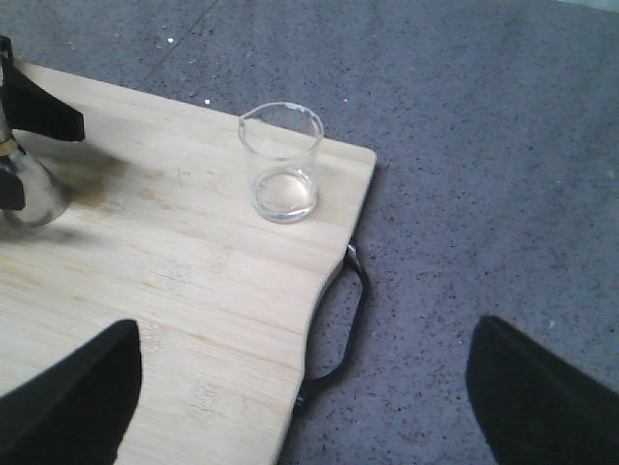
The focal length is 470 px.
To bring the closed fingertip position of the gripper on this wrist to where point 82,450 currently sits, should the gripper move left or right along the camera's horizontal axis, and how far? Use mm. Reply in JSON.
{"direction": "left", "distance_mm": 42}

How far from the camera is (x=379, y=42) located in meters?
0.475

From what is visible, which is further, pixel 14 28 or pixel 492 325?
pixel 14 28

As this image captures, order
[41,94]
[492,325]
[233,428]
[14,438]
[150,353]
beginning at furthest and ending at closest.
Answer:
1. [41,94]
2. [150,353]
3. [233,428]
4. [492,325]
5. [14,438]

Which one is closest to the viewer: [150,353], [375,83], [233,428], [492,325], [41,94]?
[492,325]

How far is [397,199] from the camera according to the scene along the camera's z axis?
0.345m

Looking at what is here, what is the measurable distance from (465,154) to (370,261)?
0.133 meters

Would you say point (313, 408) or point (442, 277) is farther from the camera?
point (442, 277)

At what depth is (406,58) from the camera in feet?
1.504

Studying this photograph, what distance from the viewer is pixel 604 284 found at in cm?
30.6

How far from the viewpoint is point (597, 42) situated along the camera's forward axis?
495mm

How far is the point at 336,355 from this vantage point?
266 mm

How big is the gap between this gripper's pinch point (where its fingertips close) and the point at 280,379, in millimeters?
132

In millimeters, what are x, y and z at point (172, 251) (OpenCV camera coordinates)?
(-84, 17, 284)

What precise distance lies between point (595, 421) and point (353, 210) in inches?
9.58

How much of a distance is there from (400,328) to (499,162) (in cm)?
17.2

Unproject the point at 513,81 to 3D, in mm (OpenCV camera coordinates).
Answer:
(185, -130, 443)

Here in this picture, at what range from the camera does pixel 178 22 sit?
1.567ft

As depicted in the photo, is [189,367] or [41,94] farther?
[41,94]

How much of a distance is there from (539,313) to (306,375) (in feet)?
0.485

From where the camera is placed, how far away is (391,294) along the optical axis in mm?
294

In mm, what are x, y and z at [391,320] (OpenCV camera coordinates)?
(46, 58, 283)

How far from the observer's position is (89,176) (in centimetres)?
31.9

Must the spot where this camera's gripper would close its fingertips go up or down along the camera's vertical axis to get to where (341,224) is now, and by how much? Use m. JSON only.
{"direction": "up", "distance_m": 0.031}

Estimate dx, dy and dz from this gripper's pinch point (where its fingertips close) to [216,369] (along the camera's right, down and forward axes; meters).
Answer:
(-0.050, 0.043, 0.123)

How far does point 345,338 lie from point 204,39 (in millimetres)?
333

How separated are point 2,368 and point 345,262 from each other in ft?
0.628
